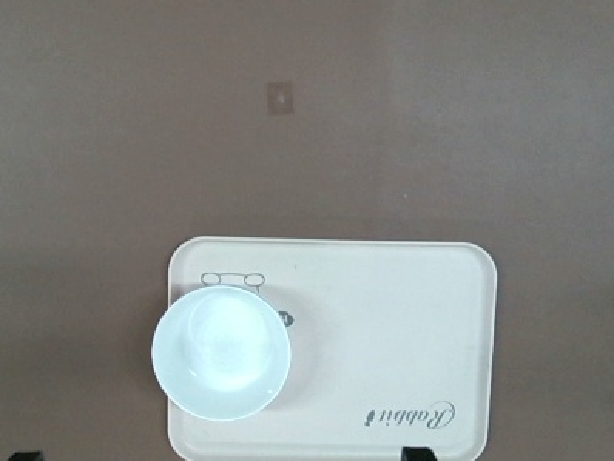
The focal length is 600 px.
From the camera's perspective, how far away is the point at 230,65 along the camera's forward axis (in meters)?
0.542

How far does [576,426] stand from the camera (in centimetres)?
59.6

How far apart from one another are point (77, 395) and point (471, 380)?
37.7 centimetres

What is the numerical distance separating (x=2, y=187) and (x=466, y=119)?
0.435 meters

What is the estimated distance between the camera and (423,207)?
56.7cm

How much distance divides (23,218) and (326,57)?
1.040 feet

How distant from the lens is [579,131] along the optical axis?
1.875 ft

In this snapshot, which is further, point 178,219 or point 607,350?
point 607,350

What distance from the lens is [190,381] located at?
53.6 cm

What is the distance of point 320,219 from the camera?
1.839 ft

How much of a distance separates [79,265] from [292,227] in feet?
0.666

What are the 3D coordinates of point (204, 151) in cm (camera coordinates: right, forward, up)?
(-9.5, 54.7, 7.3)

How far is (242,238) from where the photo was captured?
1.823 feet

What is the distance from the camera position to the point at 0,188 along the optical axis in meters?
0.536

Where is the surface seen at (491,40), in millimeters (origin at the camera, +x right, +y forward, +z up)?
(167, 558, 173)

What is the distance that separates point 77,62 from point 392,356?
40.1 cm

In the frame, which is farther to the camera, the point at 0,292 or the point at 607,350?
the point at 607,350

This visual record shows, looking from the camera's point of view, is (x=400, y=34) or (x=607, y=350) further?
(x=607, y=350)

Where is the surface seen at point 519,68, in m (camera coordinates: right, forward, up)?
(0.193, 0.562, 0.149)

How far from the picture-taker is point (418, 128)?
0.560 metres

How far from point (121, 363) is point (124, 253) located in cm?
10.5
